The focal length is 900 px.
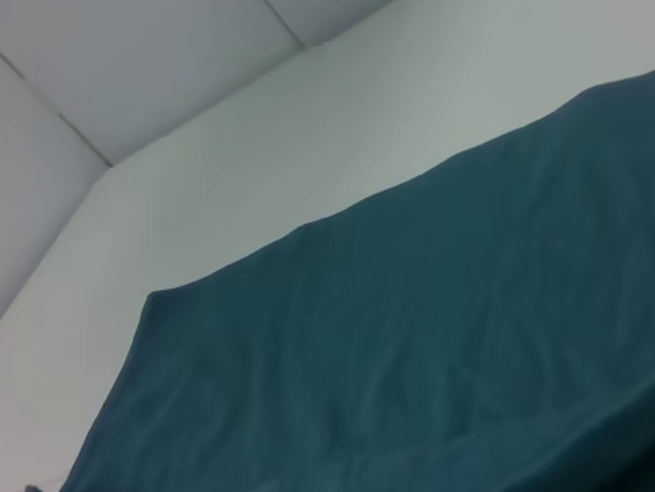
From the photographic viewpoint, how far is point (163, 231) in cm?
94.7

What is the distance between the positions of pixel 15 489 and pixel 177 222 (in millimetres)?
315

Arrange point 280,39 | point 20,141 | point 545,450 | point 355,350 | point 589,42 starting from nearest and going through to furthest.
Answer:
point 545,450, point 355,350, point 589,42, point 280,39, point 20,141

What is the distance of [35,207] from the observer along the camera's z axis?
3.991 ft

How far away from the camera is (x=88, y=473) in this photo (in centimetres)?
65.8

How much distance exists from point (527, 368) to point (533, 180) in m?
0.154

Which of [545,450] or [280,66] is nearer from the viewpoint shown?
[545,450]

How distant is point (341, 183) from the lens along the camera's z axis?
0.730m

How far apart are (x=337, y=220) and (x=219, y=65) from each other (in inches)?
19.98

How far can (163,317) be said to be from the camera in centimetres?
77.2

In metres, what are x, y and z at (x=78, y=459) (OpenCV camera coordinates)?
(-0.185, 0.159, 0.685)

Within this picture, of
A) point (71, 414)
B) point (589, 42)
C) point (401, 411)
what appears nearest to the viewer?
point (401, 411)

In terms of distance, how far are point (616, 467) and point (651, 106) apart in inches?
9.78

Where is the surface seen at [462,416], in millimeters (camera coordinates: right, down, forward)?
(65, 81, 437)

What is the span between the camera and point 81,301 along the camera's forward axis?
95.7cm

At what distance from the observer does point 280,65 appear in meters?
1.097

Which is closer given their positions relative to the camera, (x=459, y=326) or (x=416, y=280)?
(x=459, y=326)

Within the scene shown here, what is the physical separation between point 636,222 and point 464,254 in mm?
111

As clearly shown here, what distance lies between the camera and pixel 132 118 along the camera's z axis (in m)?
1.236

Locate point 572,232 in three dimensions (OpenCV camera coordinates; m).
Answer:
(0.131, -0.007, 0.485)

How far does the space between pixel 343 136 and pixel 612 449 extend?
492 mm

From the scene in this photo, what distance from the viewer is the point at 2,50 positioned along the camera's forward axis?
121.6 cm

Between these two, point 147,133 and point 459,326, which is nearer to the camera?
point 459,326
